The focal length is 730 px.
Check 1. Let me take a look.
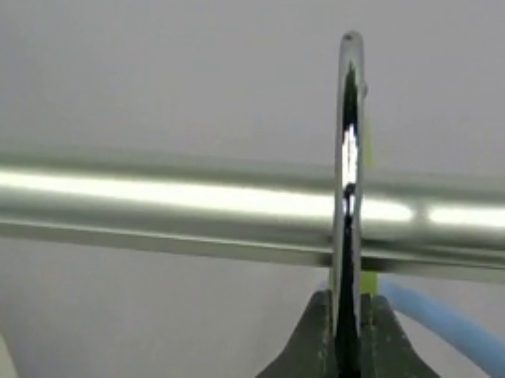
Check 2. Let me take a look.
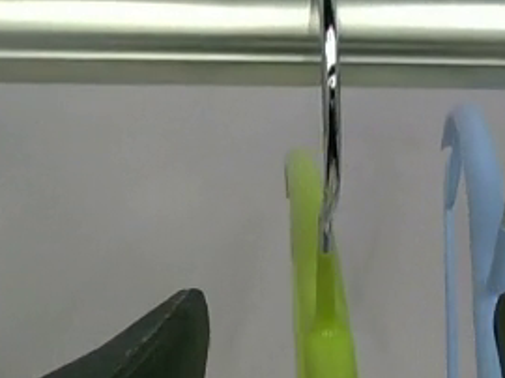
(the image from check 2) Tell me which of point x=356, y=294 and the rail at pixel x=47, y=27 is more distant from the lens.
Point x=356, y=294.
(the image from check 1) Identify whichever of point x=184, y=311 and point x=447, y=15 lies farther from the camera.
Point x=184, y=311.
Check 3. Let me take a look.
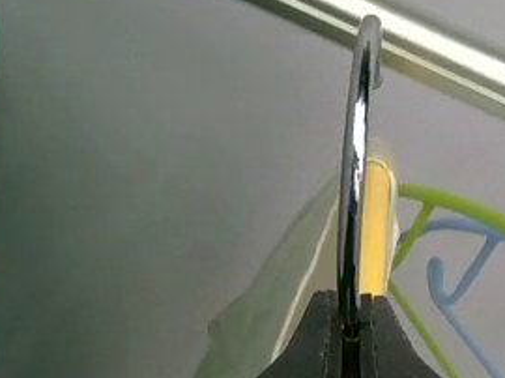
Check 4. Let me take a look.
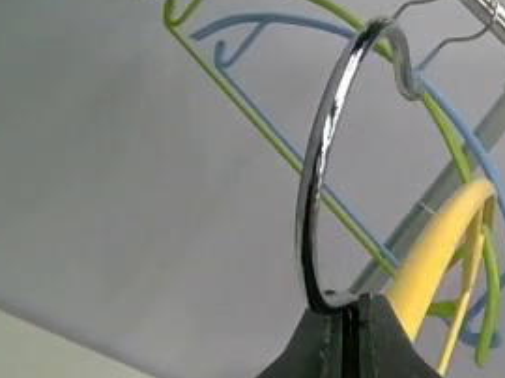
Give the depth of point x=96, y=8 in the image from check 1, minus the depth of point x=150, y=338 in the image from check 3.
-227 millimeters.
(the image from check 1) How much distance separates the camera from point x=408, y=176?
About 134 millimeters.
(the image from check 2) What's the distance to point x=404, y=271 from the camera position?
About 501 millimeters.
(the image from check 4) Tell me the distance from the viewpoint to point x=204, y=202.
About 837 millimeters.
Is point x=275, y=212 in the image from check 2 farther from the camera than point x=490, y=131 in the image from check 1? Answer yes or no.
Yes.
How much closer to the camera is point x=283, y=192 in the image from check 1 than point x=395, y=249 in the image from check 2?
353 millimeters.
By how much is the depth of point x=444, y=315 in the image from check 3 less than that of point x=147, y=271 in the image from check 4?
280 millimeters.
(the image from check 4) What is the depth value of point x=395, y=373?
About 97 millimeters.
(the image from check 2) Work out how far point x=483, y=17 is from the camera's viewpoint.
About 130 millimeters.
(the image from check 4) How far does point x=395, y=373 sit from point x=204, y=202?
About 744 millimeters.
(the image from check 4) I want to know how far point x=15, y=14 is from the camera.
About 716 millimeters.
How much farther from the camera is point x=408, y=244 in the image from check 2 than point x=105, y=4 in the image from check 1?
107 millimeters.
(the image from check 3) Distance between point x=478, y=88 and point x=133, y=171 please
About 341 millimeters.
